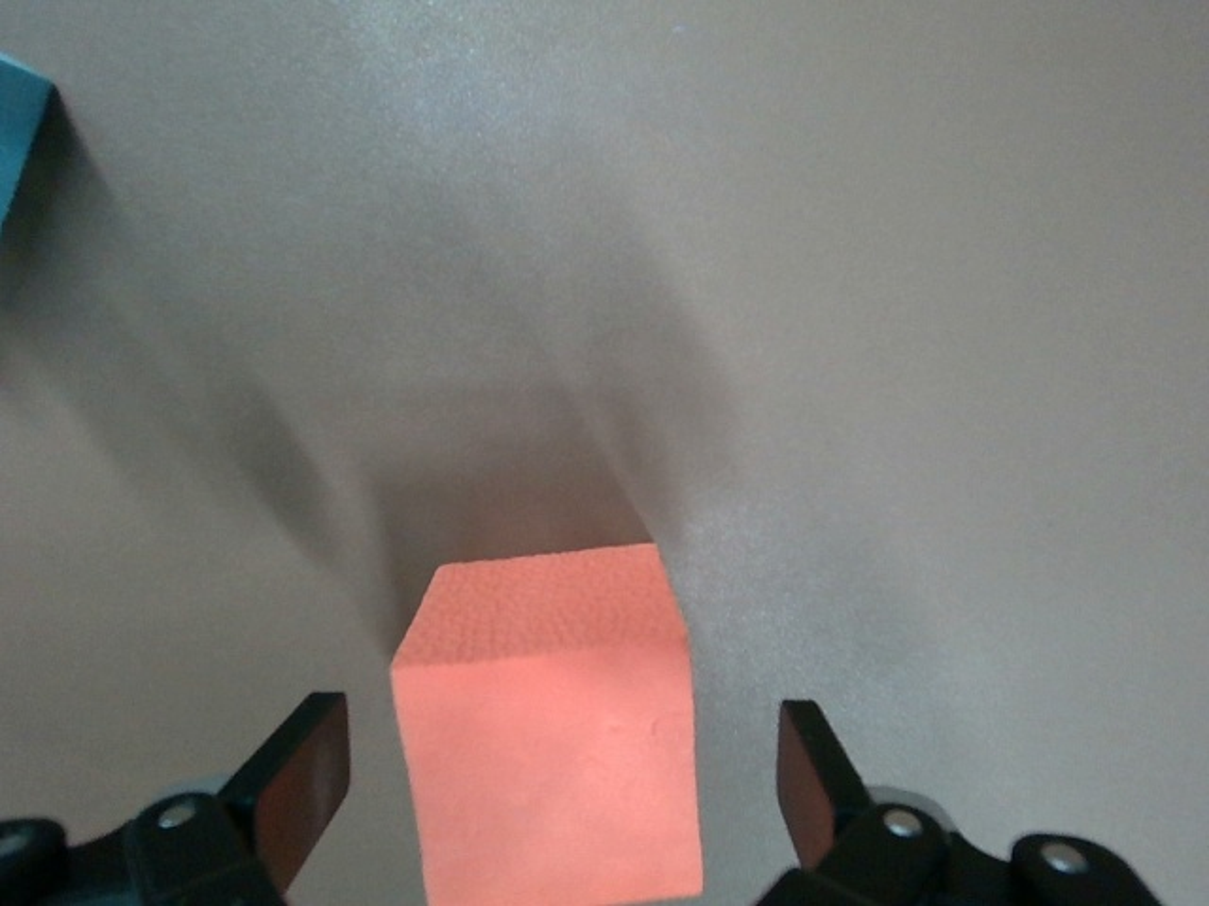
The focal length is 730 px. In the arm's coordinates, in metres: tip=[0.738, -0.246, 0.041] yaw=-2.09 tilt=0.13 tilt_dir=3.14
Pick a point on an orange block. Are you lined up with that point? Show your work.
Orange block: pixel (548, 737)
Spot straight below the gripper: (564, 738)
Gap right in the image ~ -0.003 m
Gap up in the image ~ 0.011 m
Image right, in the arm's axes = (cos(yaw), sin(yaw)) = (cos(-2.09), sin(-2.09)) = (-0.496, -0.868)
Image up, in the arm's axes = (-sin(yaw), cos(yaw)) = (0.868, -0.496)
Move = gap right * image right + gap up * image up = -0.003 * (-0.496, -0.868) + 0.011 * (0.868, -0.496) = (0.011, -0.003) m
Goal = tip + move = (0.738, -0.246) + (0.011, -0.003) = (0.749, -0.249) m
Length of the move = sqrt(0.011**2 + (-0.003)**2) = 0.011 m
Lined up (within 0.02 m)? 0.011 < 0.02, so yes
